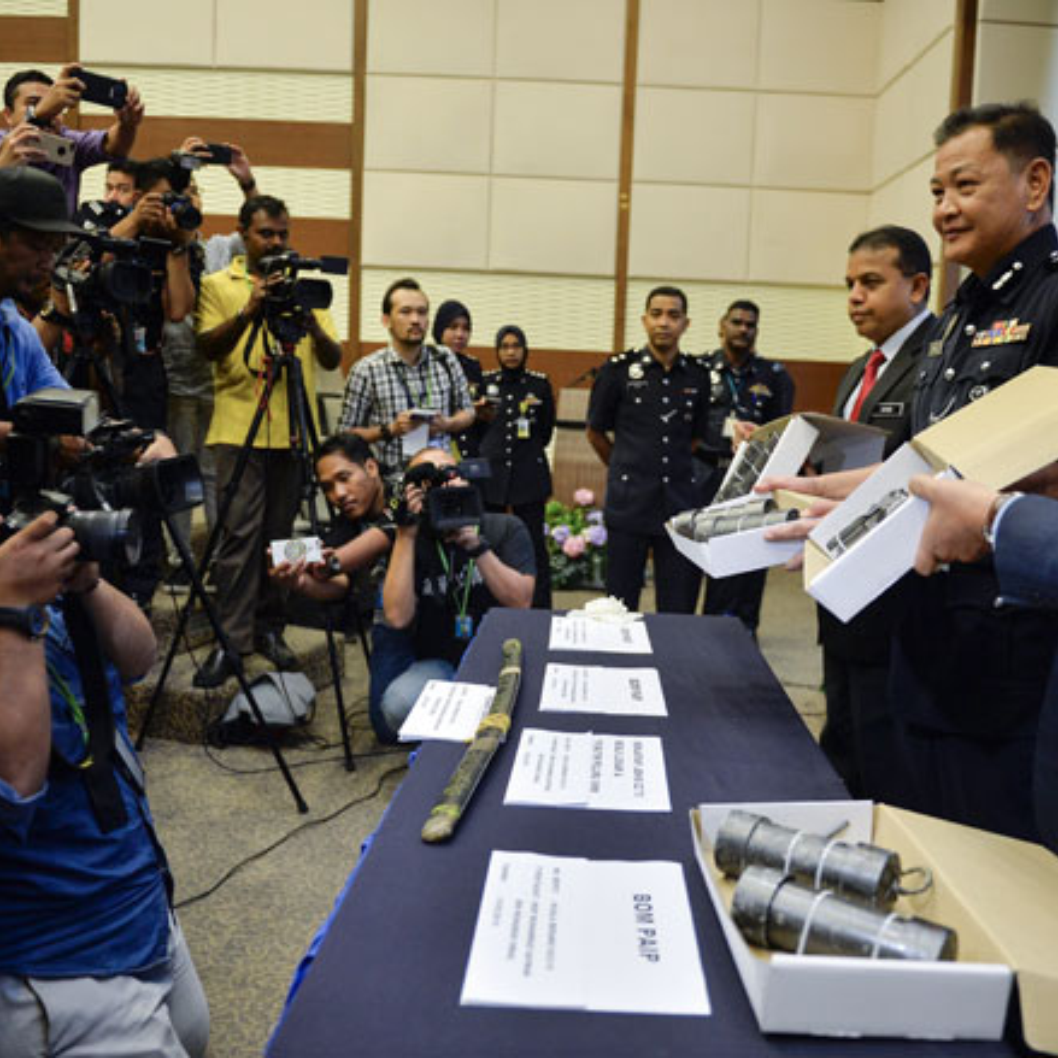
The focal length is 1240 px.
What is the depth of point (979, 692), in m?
2.305
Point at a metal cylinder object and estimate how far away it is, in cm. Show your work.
Position in the image: (830, 921)
Edge pixels: (731, 900), (955, 950)
Span in the image = √((955 - 731)² + (950 - 900)²) = 230 px
Physical span ≈ 25.6 cm
Depth = focal length × physical span / span in the image = 1240 × 25.6 / 230 = 138.0 cm
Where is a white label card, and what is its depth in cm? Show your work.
Position in the image: (584, 938)
Edge pixels: (475, 929), (695, 948)
Span in the image = √((695 - 475)² + (948 - 929)²) = 221 px
Physical span ≈ 26.6 cm
Depth = focal length × physical span / span in the image = 1240 × 26.6 / 221 = 149.2 cm
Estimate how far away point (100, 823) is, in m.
2.104
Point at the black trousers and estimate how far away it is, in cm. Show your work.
Position in the image: (251, 541)
Edge pixels: (242, 654), (261, 449)
Span in the image = √((261 - 242)² + (654 - 449)²) = 206 px
Physical span ≈ 76.2 cm
Depth = focal length × physical span / span in the image = 1240 × 76.2 / 206 = 458.7 cm
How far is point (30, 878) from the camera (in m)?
2.029
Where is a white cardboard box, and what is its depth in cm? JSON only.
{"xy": [967, 451], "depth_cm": 179.7}
